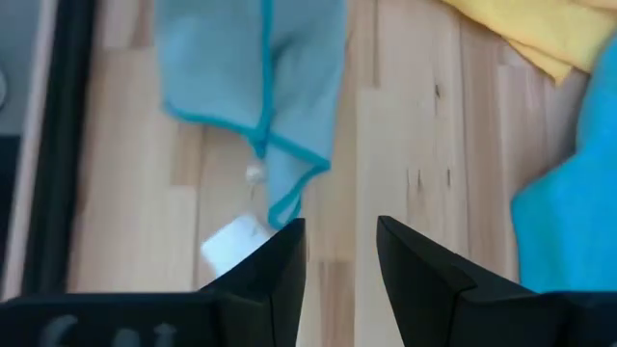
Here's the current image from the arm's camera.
How deep is the yellow towel near (557, 30) relative to the fingertips, in the gripper's pointing direction in cm? Leave out the unit. 21.6
What is the distance that the fingertips are from the cloth near (241, 41) in cm? Leave out the unit. 15.3
Is the yellow towel near (557, 30) left or right of the gripper, and by how much in cm? Leave out the unit. Count right as positive. 21.5
